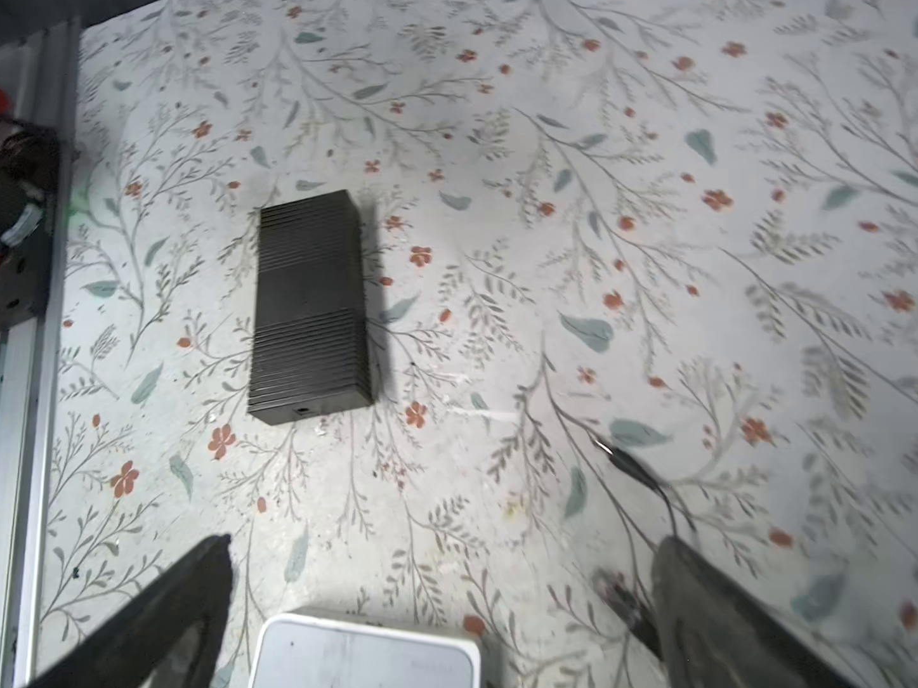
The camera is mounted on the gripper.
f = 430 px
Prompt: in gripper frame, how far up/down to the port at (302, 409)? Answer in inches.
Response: Go 3in down.

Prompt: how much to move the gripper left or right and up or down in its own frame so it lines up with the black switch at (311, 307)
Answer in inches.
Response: It's 3in left and 1in down.

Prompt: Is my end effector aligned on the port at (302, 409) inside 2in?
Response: no

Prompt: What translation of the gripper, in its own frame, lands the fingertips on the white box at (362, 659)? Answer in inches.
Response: Shift 1in left, 5in down and 2in forward.

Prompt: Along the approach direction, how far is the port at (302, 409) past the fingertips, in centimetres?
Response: It's 14cm.

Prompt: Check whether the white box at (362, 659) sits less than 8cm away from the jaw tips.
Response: no

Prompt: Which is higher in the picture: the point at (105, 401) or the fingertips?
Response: The point at (105, 401) is higher in the picture.

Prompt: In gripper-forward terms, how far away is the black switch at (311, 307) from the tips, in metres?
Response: Roughly 0.18m.

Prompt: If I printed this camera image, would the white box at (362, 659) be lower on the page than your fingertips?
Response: Yes.

